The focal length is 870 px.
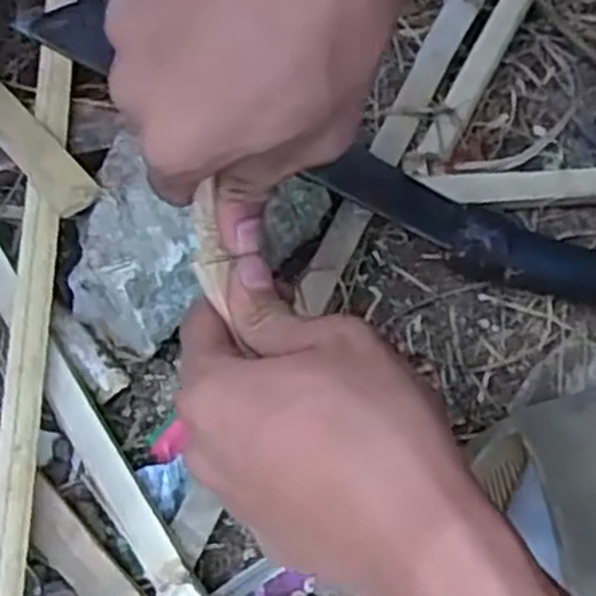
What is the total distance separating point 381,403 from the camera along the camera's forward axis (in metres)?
0.249

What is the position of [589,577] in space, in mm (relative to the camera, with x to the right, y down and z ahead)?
(123, 118, 368)

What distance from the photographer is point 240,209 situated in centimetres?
31.0

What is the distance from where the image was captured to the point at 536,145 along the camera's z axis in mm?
504

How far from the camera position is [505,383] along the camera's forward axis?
1.487 ft

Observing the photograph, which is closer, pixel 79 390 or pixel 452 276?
pixel 79 390

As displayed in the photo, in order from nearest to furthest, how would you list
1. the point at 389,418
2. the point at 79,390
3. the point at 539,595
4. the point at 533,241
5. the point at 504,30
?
the point at 539,595 → the point at 389,418 → the point at 79,390 → the point at 533,241 → the point at 504,30

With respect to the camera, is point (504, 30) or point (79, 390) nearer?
point (79, 390)

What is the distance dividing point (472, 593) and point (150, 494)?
8.51 inches

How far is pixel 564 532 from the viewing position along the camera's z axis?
37.7 centimetres

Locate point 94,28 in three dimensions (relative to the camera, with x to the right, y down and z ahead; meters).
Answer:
(-0.111, -0.147, 0.472)

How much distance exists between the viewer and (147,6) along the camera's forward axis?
10.28 inches

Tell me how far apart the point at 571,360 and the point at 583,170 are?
0.108m

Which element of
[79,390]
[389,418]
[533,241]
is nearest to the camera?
[389,418]

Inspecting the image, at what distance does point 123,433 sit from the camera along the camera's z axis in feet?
1.371

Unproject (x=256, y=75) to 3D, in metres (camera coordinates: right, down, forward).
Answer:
(-0.012, -0.063, 0.247)

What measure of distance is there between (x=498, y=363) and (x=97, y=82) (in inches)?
10.35

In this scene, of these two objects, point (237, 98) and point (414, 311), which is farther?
point (414, 311)

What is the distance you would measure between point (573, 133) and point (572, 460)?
0.216 meters

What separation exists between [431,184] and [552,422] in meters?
0.146

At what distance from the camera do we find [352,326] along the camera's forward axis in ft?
0.910

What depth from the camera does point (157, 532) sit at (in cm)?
38.0

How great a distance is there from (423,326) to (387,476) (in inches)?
9.04
